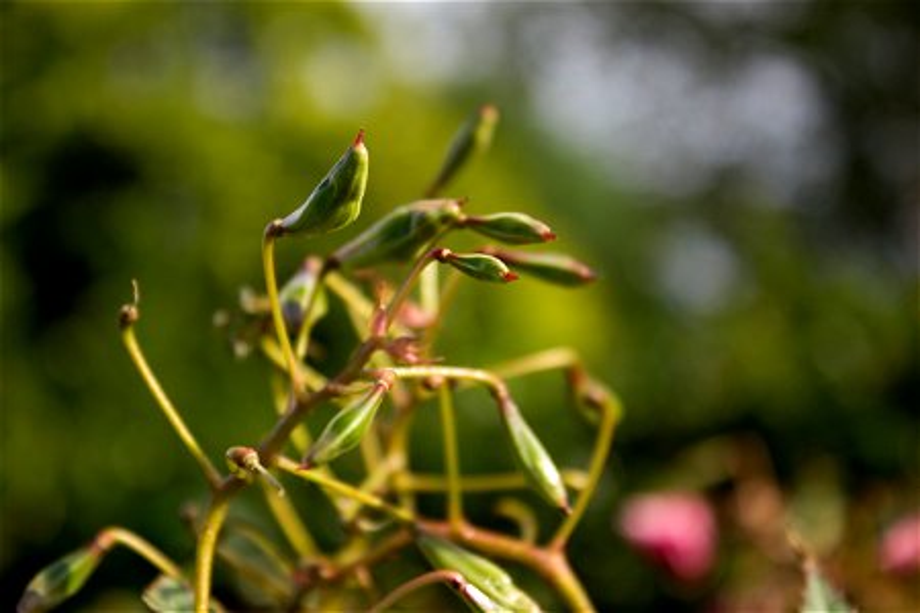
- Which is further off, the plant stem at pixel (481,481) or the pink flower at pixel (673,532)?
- The pink flower is further.
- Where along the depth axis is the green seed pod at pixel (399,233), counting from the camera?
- Maybe 0.331m.
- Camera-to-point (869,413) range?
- Roughly 0.889m from the viewpoint.
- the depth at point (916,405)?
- 0.880m from the camera.
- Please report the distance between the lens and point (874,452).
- It's roughly 0.868m from the lens.
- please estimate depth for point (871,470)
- I'd estimate 0.863m.
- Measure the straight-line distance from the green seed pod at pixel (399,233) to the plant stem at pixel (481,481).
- About 0.080m.
